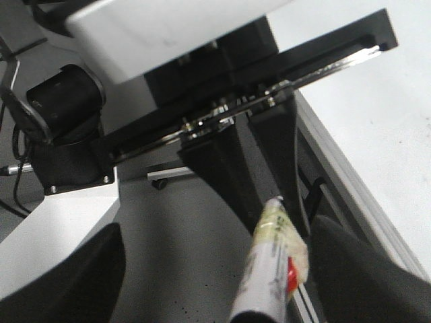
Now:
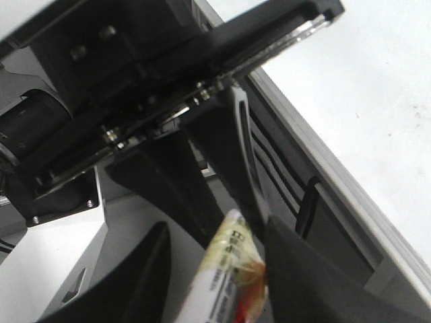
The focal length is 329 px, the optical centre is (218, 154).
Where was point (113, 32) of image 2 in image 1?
moved
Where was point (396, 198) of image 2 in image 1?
[399, 202]
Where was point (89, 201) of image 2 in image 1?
[106, 177]
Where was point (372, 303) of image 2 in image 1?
on the gripper
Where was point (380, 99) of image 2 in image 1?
[394, 108]
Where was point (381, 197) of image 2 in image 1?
[385, 199]
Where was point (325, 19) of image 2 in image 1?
moved
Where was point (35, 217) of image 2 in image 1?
[53, 187]
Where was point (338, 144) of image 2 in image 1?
[349, 146]
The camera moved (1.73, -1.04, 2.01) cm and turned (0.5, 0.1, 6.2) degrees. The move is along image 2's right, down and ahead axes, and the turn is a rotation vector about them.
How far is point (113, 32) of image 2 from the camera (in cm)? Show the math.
In image 1: it moved, so can't triangulate
Depth by eye ≈ 10.9 cm
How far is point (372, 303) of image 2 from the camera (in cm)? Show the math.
In image 1: it moves with the camera, so can't triangulate
Depth by eye ≈ 6.5 cm
